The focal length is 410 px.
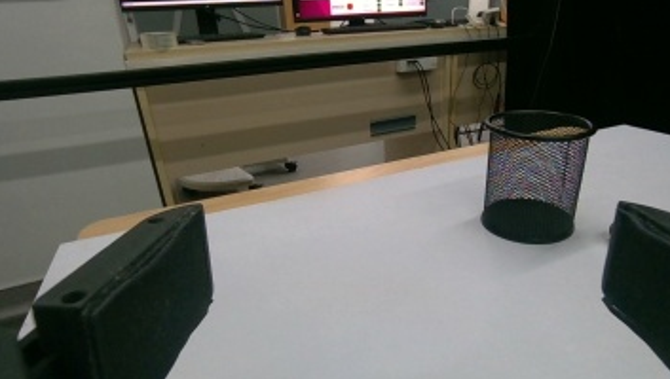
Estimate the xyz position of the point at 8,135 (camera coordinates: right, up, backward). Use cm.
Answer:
(-92.7, 15.4, -122.9)

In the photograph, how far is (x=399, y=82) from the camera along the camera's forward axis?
5.338 ft

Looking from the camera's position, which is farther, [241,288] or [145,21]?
[145,21]

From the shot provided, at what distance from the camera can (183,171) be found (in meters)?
1.470

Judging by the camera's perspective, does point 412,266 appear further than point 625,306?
Yes

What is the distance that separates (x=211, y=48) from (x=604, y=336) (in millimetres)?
1355

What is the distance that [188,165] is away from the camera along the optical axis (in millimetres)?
1470

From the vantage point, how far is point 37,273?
1.384 meters

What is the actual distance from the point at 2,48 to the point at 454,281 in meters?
1.378

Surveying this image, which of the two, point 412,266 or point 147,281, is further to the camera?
point 412,266

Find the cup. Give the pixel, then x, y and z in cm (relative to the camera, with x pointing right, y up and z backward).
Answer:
(536, 175), at (16.3, 1.2, -32.4)

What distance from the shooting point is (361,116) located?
64.05 inches

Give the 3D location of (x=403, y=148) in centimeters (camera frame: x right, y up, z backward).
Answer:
(34.7, 20.6, -206.3)

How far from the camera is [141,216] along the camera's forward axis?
0.545 meters

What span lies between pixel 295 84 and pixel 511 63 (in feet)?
2.621

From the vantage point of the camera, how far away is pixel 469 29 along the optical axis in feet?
5.428

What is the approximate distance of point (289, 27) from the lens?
178.1 cm

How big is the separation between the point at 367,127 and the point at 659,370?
1.482 meters
